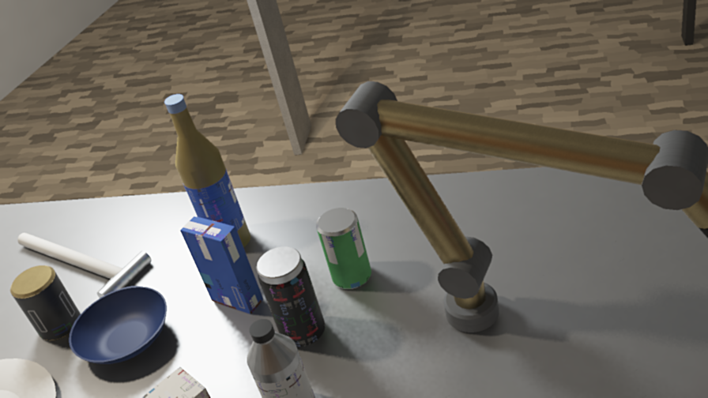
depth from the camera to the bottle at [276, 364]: 976 millimetres.
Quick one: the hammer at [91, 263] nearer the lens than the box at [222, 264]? Nope.
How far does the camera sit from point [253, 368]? 985 millimetres.
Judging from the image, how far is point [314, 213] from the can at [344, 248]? 244 millimetres.
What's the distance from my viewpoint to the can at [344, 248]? 1179 millimetres.
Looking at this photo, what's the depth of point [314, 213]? 1411 millimetres.
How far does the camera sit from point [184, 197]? 1536 millimetres.
